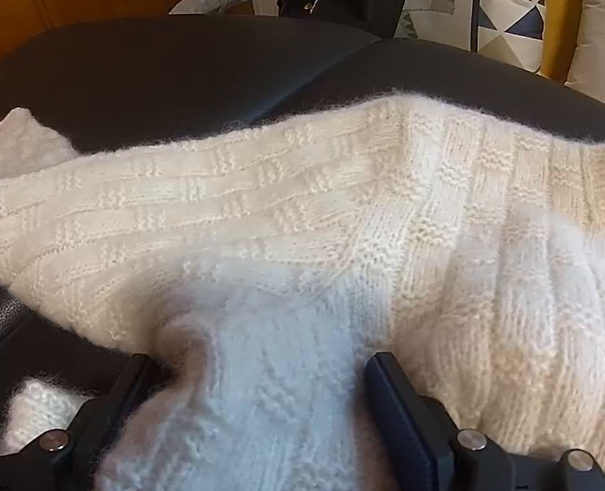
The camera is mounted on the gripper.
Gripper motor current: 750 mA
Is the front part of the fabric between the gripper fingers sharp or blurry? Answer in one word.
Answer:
Blurry
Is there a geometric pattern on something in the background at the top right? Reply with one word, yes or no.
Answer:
Yes
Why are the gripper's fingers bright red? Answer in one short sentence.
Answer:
The gripper's fingers are not bright red; they are dark, close to black.
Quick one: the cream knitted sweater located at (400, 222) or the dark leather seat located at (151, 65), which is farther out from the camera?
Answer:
The dark leather seat
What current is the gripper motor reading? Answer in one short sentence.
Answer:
The gripper motor current reads 750 mA.
